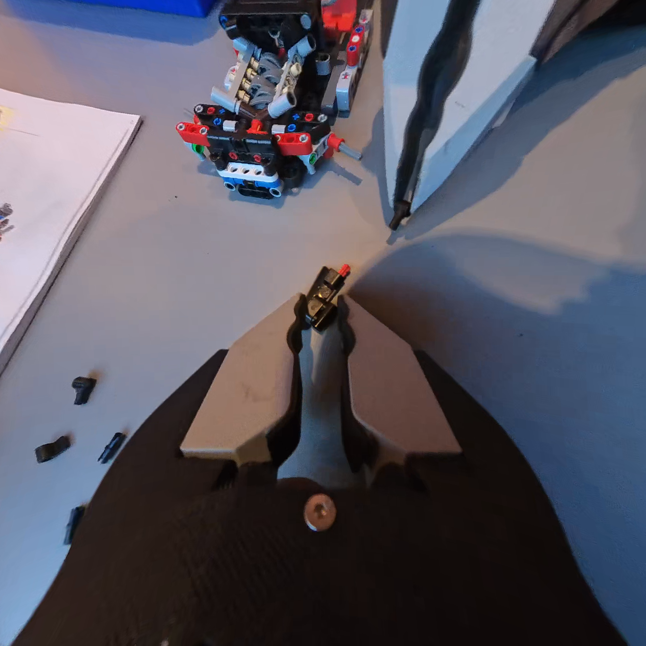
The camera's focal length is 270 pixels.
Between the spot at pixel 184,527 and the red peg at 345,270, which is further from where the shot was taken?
Probably the red peg at 345,270.
